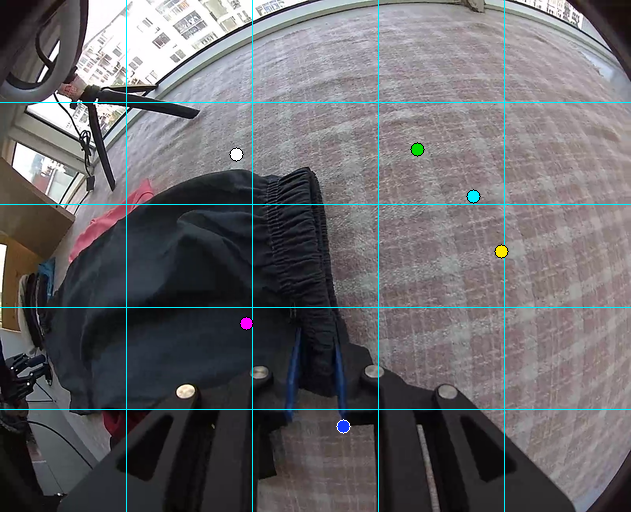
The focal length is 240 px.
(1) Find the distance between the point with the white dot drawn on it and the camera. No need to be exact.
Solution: 20 centimeters
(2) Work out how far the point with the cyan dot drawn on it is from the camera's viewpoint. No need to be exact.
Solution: 13 centimeters
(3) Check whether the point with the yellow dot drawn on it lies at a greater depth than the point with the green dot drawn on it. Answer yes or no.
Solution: no
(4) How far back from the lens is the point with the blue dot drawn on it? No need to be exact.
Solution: 13 centimeters
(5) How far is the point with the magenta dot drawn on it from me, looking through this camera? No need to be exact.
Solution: 14 centimeters
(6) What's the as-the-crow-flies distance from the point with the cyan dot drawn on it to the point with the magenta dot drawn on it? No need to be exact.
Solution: 17 centimeters
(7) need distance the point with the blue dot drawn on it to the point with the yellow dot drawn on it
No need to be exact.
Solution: 15 centimeters
